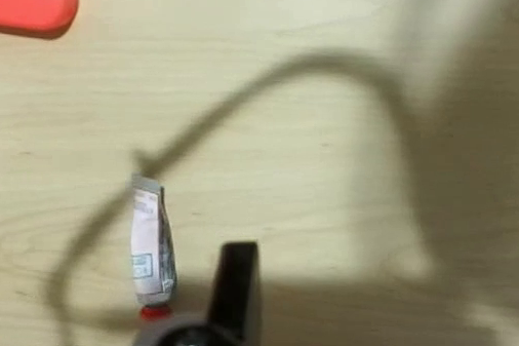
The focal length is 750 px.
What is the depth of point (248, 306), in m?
0.130
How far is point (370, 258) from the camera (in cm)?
41.5
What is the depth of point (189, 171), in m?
0.410
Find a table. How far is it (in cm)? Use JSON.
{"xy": [239, 31], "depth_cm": 38.7}
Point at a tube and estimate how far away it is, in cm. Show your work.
Pixel: (153, 248)
Edge pixels: (143, 177), (159, 316)
Span in pixels = sqrt((159 - 143)^2 + (316 - 177)^2) = 140 px
Actual span ≈ 7.7 cm
Distance = focal length * actual span / span in pixels = 750 * 7.7 / 140 = 41.2 cm
